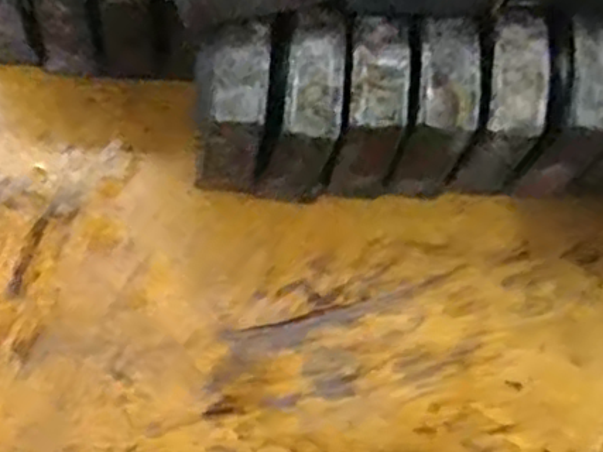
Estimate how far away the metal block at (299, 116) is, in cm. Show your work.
Edge pixels: (325, 10), (290, 200)
Physical span ~ 22.5 cm
Apparent span = sqrt((325 - 290)**2 + (200 - 10)**2) = 193 px
Focal length ~ 810 px
Depth = focal length * physical span / apparent span = 810 * 22.5 / 193 = 94.4 cm
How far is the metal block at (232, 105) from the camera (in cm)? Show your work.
Edge pixels: (237, 24), (227, 190)
Physical span ~ 19.1 cm
Apparent span = sqrt((237 - 227)**2 + (190 - 24)**2) = 166 px
Depth = focal length * physical span / apparent span = 810 * 19.1 / 166 = 93.2 cm
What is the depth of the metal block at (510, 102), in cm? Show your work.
Edge pixels: (534, 16), (491, 191)
Physical span ~ 21.0 cm
Apparent span = sqrt((534 - 491)**2 + (191 - 16)**2) = 180 px
Depth = focal length * physical span / apparent span = 810 * 21.0 / 180 = 94.5 cm
